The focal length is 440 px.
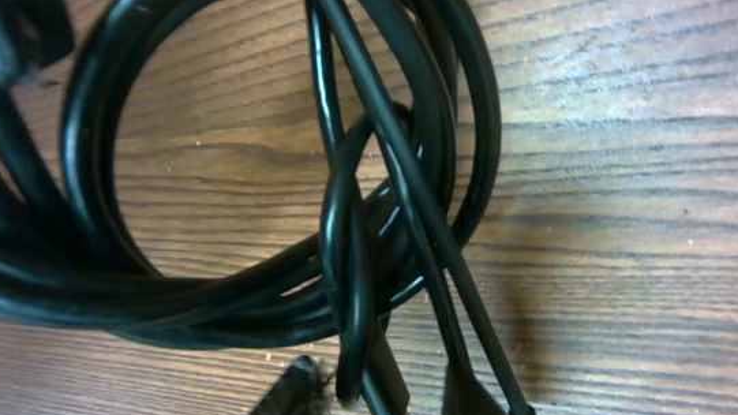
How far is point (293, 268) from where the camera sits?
92 mm

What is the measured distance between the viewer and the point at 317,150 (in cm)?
17.3

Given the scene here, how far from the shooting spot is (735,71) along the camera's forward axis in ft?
0.408

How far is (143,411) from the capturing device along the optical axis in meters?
0.209

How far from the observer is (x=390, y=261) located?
0.317ft

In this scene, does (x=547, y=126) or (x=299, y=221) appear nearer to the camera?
(x=547, y=126)

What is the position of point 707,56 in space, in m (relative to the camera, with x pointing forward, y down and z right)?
(0.127, -0.045, 0.101)

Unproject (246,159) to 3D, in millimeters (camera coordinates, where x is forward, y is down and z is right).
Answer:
(185, -20, -50)

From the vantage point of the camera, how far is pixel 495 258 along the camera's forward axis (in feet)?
0.491

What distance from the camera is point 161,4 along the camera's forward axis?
6.7 centimetres

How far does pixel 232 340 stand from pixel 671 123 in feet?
0.453

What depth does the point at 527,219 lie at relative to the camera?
0.478 ft

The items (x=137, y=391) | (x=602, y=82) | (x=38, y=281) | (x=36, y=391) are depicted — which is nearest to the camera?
(x=38, y=281)

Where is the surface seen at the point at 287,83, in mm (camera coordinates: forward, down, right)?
(177, -49, -32)

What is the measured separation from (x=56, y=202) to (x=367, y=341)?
0.060 meters

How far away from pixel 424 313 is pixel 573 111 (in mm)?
85

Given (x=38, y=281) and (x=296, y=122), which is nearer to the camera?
(x=38, y=281)

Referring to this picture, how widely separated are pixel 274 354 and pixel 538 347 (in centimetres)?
10.3

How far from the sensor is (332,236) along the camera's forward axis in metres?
0.086

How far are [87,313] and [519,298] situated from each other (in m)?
0.123

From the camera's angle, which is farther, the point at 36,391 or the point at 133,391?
the point at 36,391

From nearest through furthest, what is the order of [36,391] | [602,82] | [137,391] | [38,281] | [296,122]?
[38,281]
[602,82]
[296,122]
[137,391]
[36,391]

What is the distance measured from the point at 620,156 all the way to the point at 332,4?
4.12 inches
